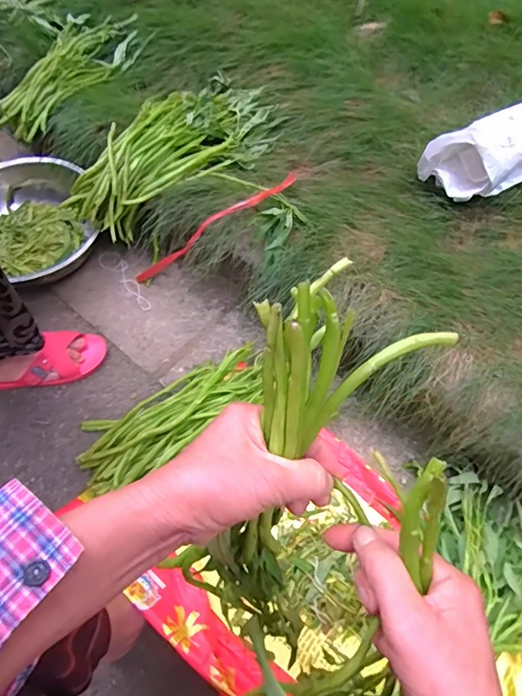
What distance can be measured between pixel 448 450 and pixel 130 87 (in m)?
1.03

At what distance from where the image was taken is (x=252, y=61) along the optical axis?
1.13 meters

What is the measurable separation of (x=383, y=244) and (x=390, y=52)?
0.57 metres

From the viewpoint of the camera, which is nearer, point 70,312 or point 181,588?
point 181,588

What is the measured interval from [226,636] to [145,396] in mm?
418

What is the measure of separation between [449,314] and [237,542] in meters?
0.58

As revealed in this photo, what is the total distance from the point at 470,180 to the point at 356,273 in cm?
35.3

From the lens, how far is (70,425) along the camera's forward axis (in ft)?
2.70

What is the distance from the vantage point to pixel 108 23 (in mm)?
1145

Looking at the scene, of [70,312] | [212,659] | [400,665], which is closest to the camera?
[400,665]

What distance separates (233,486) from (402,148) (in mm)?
942

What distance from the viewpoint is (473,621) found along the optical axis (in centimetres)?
25.7

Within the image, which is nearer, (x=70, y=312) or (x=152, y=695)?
(x=152, y=695)

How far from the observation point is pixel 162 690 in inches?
25.39

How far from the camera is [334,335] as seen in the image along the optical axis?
281mm

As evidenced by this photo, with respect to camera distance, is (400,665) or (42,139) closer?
(400,665)

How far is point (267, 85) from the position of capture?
1117mm

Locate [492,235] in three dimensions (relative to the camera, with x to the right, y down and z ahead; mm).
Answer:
(466, -227, 928)

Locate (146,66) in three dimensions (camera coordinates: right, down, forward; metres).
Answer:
(-0.275, -0.677, 1.108)

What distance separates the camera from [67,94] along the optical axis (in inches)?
39.58

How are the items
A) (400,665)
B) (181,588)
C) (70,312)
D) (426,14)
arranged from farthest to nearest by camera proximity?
(426,14)
(70,312)
(181,588)
(400,665)

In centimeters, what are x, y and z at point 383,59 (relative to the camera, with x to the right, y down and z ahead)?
(30.0, -70.5, 112.8)

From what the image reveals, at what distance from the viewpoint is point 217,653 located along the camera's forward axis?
0.60m
